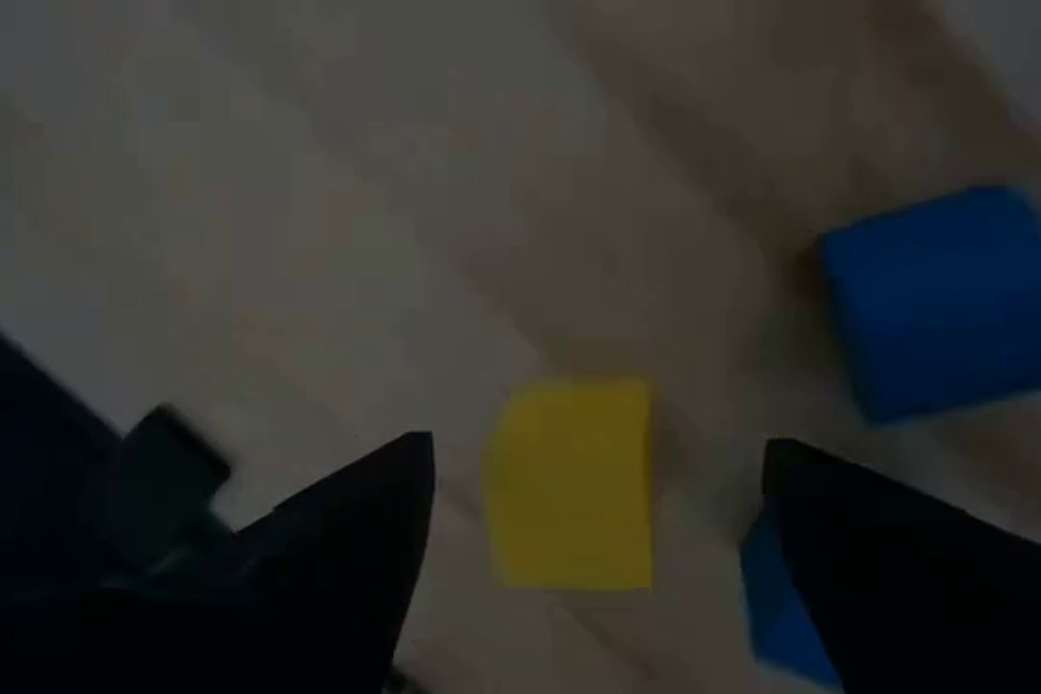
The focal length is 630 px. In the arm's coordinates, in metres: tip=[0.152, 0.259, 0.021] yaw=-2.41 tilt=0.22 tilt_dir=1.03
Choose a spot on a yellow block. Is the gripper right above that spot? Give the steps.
Yellow block: pixel (572, 479)
Where the gripper would land: (613, 438)
Gap right in the image ≈ -0.007 m
Gap up in the image ≈ -0.007 m
Image right, in the arm's axes = (cos(yaw), sin(yaw)) = (cos(-2.41), sin(-2.41)) = (-0.744, -0.668)
Image up, in the arm's axes = (-sin(yaw), cos(yaw)) = (0.668, -0.744)
Move = gap right × image right + gap up × image up = -0.007 × (-0.744, -0.668) + (-0.007) × (0.668, -0.744) = (0.001, 0.010) m
Target = tip + move = (0.152, 0.259) + (0.001, 0.010) = (0.153, 0.269) m
Length of the move = √(0.001² + 0.010²) = 0.010 m
Lined up (within 0.02 m)? 0.010 < 0.02, so yes
